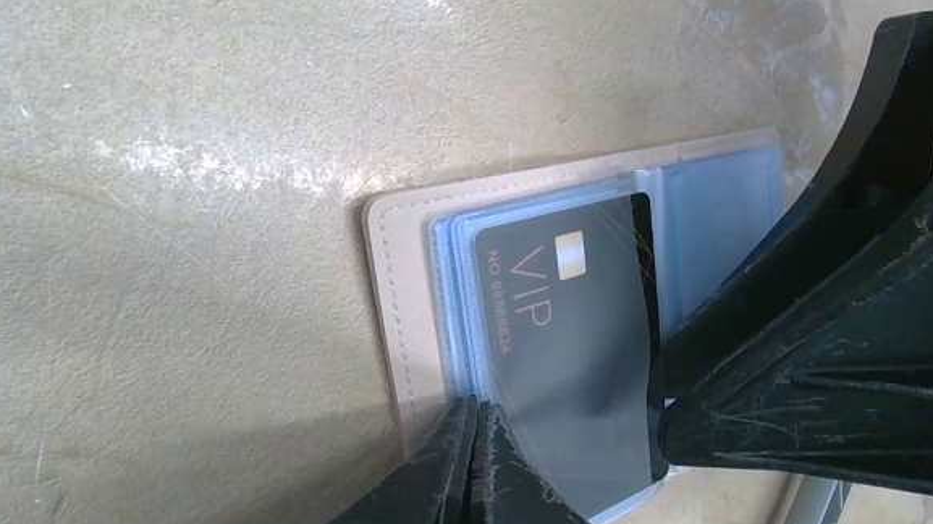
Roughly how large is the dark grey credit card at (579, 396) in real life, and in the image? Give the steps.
Actual size ≈ 8.6 cm
Edges: (560, 210), (592, 514)
Size in the image = √((592 − 560)² + (514 − 210)²) = 306 px
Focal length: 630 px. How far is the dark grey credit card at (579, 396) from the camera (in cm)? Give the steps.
Depth = focal length × actual size ÷ size in the image = 630 × 8.6 ÷ 306 = 17.7 cm
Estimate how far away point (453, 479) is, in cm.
9.6
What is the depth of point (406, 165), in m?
0.138
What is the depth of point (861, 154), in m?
0.159
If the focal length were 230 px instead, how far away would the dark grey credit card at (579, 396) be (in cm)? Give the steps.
Depth = focal length × actual size ÷ size in the image = 230 × 8.6 ÷ 306 = 6.5 cm
